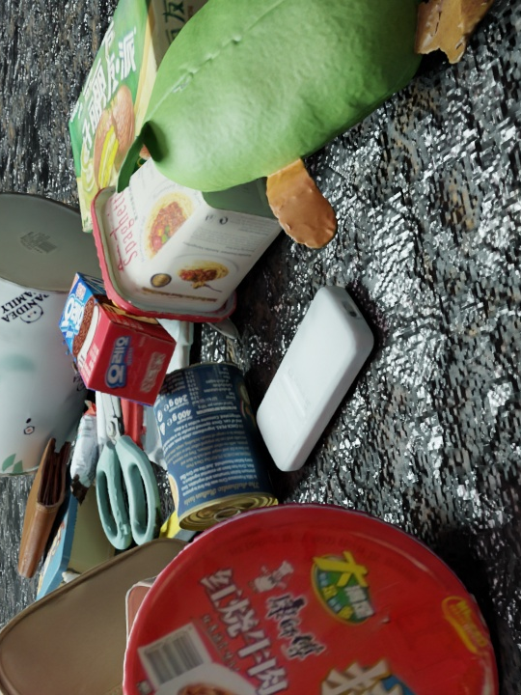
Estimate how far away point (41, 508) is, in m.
0.94
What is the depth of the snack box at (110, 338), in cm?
73.7
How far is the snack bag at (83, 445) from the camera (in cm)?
90.1
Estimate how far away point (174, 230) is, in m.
0.60
